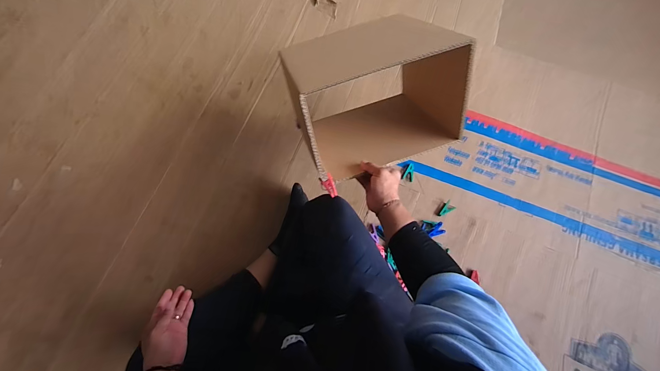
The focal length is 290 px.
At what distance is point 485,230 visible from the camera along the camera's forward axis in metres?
0.760

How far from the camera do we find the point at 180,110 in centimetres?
87.6

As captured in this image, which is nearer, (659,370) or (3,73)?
(659,370)

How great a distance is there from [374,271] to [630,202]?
755 millimetres

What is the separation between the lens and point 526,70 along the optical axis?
2.919 feet

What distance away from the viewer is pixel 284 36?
94.4cm

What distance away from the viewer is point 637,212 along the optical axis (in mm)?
764

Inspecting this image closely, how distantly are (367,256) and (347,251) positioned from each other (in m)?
0.050

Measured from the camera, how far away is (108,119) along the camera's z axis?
86.3 centimetres

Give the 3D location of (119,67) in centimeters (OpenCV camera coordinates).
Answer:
(-66.3, -37.3, 90.9)

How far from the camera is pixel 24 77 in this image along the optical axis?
89.1cm

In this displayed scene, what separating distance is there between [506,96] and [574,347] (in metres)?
0.678

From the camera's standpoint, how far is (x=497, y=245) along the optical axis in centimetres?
75.0

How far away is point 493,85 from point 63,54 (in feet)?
4.411

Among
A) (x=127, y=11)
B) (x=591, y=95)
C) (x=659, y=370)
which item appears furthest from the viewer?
(x=127, y=11)

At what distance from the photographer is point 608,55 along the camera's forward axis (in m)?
0.906

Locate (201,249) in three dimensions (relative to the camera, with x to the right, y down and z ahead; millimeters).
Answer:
(-335, 166, 751)

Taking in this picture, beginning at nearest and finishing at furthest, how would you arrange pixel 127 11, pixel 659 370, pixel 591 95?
pixel 659 370 → pixel 591 95 → pixel 127 11

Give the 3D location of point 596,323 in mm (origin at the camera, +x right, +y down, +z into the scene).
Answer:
(636, 330, 688)

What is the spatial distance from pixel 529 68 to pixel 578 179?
365 millimetres

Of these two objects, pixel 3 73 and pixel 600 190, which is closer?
pixel 600 190

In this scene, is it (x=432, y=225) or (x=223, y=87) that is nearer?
(x=432, y=225)

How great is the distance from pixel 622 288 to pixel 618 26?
0.795 metres
